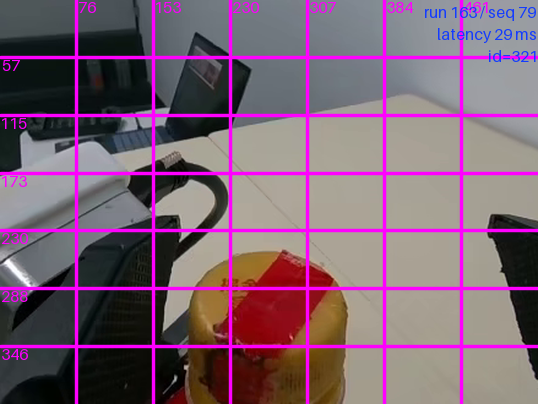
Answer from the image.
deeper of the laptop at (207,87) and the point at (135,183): the laptop at (207,87)
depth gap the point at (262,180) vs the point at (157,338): 49.0 centimetres
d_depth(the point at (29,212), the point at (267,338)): 3.2 centimetres
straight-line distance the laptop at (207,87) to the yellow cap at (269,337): 92.3 centimetres
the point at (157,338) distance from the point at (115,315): 1.8 centimetres
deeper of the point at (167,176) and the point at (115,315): the point at (167,176)
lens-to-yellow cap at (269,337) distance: 7.8 centimetres
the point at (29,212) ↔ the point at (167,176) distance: 5.0 centimetres
